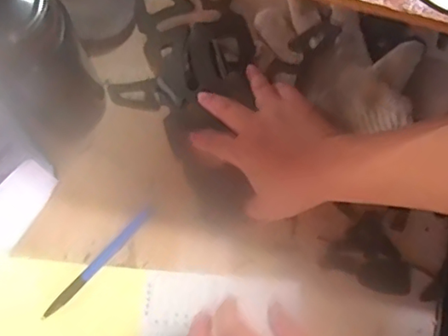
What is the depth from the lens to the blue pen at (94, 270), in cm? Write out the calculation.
Edges: (149, 210), (43, 319)
Real span across the view ~ 13.6 cm
Span in pixels = sqrt((149 - 43)**2 + (319 - 210)**2) = 152 px
Focal length ~ 580 px
Depth = focal length * real span / span in pixels = 580 * 13.6 / 152 = 51.9 cm
